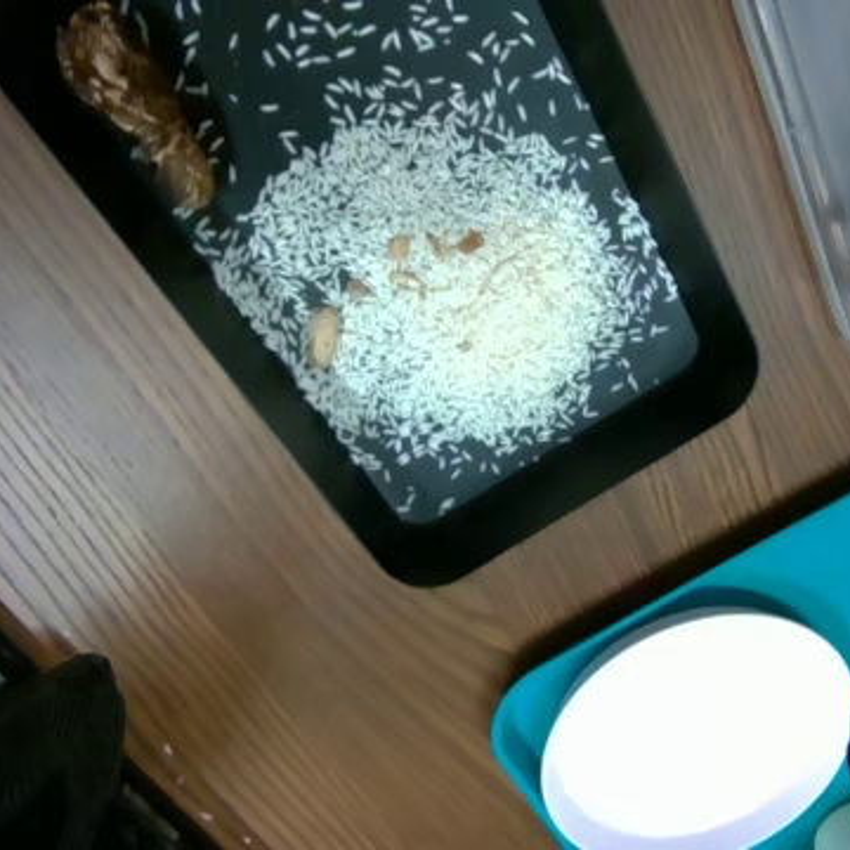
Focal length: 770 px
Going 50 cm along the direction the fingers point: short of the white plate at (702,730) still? no
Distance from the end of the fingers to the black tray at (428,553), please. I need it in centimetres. 27.9 cm in a straight line.
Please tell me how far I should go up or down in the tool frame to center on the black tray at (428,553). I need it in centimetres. Go 14.6 cm down.
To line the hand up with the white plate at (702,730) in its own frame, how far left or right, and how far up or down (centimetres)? Shift 12.4 cm right and 28.7 cm down.
